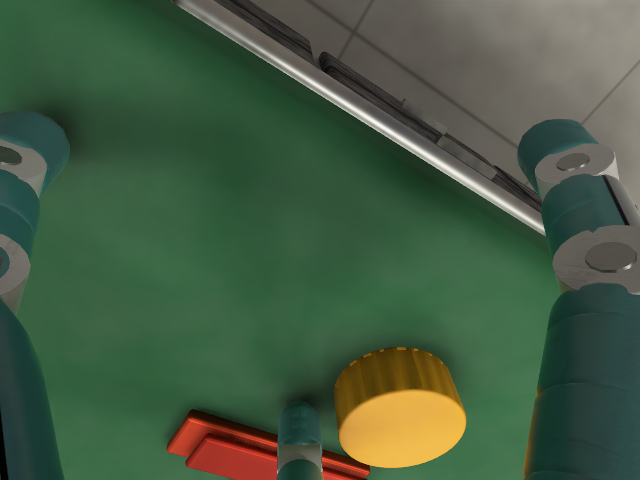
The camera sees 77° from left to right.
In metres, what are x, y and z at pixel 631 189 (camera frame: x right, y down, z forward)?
(0.854, -0.138, 1.098)

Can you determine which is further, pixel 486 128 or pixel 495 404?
pixel 486 128

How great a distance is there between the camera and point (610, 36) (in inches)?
35.17

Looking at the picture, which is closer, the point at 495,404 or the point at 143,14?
the point at 143,14

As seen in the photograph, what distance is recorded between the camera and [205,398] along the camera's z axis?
179 mm

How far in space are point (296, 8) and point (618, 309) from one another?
3.036 ft

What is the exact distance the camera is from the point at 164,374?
0.170 meters

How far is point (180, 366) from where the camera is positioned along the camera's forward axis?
0.168 metres

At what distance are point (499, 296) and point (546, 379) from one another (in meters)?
0.101

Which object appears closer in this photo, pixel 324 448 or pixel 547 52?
pixel 324 448

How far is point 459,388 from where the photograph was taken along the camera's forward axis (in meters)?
0.183

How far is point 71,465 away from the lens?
20.1 cm

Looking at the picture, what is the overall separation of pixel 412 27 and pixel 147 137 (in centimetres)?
89.8

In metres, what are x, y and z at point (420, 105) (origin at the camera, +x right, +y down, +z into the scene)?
(0.239, -0.320, 0.953)

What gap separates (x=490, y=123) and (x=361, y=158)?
3.221ft

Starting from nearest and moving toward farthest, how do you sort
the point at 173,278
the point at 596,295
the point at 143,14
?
the point at 596,295
the point at 143,14
the point at 173,278

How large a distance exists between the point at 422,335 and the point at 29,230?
0.137 meters

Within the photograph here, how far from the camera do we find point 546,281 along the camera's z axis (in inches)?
6.09

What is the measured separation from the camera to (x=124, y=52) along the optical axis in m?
0.106

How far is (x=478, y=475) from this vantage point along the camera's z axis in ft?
0.734

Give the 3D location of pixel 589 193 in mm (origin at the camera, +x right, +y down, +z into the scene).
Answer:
(56, -10, 83)

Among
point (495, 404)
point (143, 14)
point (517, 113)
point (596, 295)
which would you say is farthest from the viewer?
point (517, 113)

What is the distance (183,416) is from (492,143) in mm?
1018
